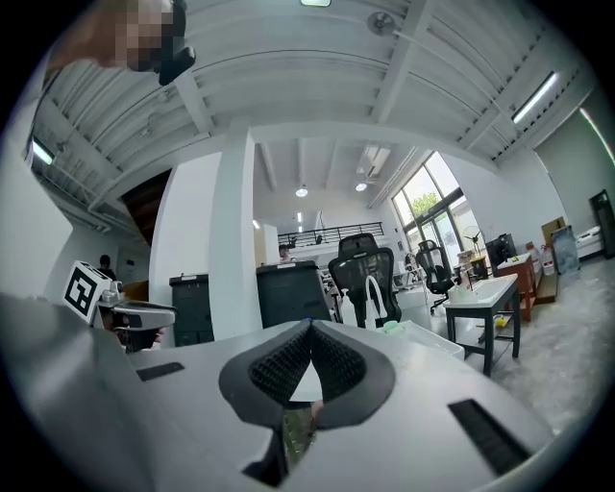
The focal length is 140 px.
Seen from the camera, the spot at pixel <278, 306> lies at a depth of 99.2 cm.
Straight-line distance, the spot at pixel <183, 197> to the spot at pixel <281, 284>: 161.7 cm.
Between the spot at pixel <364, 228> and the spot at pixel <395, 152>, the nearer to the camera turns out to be the spot at pixel <395, 152>.
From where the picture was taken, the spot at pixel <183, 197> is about 136.6 cm away.
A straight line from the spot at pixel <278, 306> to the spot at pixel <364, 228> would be 703.6 cm long.
